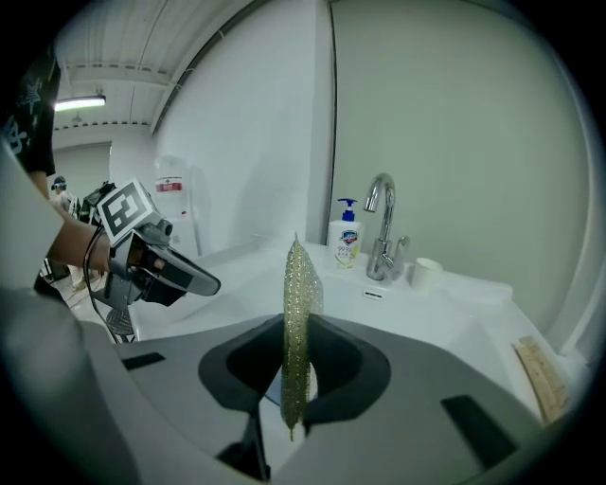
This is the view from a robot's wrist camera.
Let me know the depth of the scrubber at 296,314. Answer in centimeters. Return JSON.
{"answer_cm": 9.6}
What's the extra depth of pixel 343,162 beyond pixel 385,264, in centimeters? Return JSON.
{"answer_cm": 21.4}
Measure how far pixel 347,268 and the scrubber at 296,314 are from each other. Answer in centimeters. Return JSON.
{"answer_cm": 30.1}
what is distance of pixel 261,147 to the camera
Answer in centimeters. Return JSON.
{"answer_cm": 52.3}
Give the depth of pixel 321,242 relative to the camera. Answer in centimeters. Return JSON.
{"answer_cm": 64.0}
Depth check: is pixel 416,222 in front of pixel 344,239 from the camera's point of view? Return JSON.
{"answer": false}
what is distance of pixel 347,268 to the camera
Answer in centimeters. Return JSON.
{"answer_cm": 36.9}
